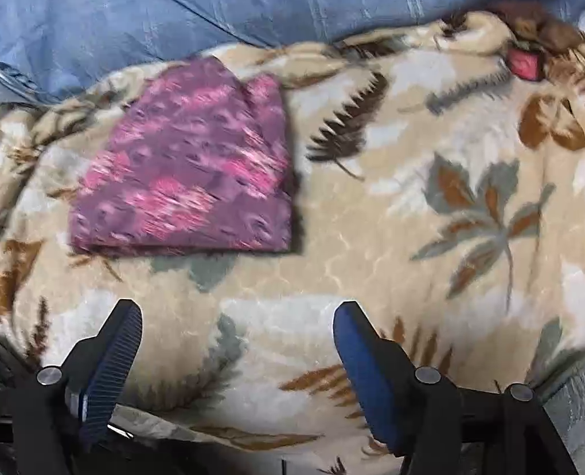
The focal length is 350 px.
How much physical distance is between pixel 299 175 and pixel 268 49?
0.293 m

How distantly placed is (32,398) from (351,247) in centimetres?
26.3

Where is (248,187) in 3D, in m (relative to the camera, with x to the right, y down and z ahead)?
(-0.037, -0.042, 0.290)

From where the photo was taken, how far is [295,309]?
282mm

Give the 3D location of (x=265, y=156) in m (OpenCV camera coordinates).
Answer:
(-0.023, -0.071, 0.302)

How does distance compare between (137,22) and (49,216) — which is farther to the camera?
(137,22)

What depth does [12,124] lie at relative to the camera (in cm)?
46.7

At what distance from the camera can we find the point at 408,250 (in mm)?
286

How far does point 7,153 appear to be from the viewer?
446 millimetres

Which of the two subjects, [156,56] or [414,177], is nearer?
[414,177]

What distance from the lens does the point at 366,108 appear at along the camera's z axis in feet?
1.309

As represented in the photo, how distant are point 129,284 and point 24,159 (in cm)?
34.4

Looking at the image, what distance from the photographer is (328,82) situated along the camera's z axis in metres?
0.451

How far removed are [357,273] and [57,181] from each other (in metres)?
0.400

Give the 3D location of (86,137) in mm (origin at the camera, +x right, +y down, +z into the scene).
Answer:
(-297, -144, 435)

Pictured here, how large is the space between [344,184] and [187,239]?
0.503 ft

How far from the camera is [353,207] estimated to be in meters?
0.316

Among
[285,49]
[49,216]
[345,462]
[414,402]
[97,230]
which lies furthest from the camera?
[285,49]

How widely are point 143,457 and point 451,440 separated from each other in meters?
0.489

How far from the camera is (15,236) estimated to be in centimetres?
34.9

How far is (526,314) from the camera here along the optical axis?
239 mm

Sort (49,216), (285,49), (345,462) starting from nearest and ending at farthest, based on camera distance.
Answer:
1. (345,462)
2. (49,216)
3. (285,49)

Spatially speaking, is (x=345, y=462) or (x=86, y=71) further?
(x=86, y=71)
